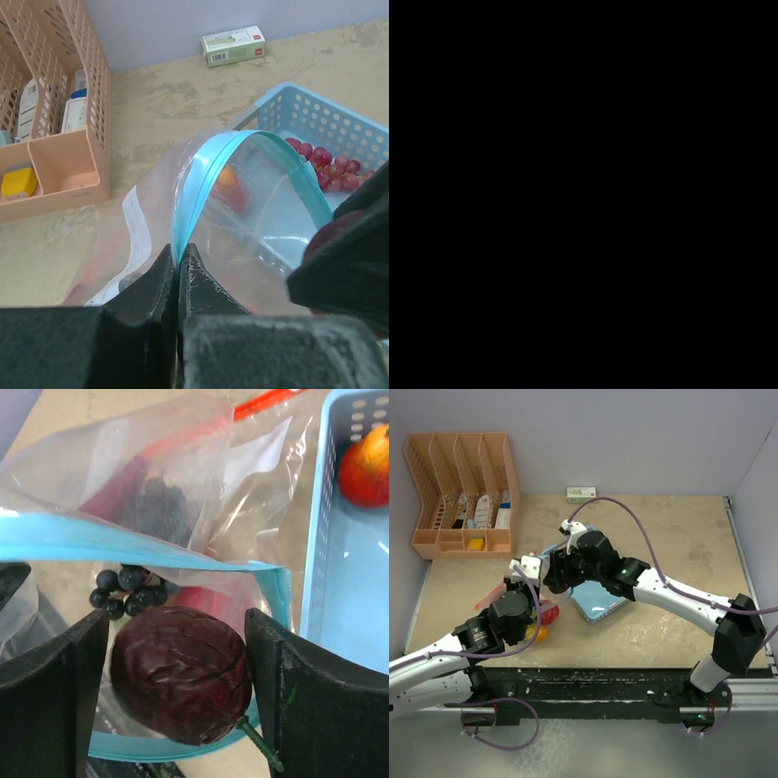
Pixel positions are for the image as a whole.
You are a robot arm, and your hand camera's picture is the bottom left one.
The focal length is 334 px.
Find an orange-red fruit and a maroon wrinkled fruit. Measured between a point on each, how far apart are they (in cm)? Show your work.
Orange-red fruit: pixel (378, 457), depth ≈ 22.9 cm
Maroon wrinkled fruit: pixel (182, 686), depth ≈ 11.5 cm
Gap across the image ≈ 18.4 cm
Depth gap = 22.9 - 11.5 = 11.4 cm
Distance = sqrt(gap across the image^2 + depth gap^2) = sqrt(18.4^2 + 11.4^2) = 21.6 cm
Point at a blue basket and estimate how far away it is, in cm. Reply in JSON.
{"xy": [360, 627], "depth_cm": 28.6}
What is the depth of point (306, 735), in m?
0.079
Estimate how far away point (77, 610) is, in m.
0.434
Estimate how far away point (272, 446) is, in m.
0.304
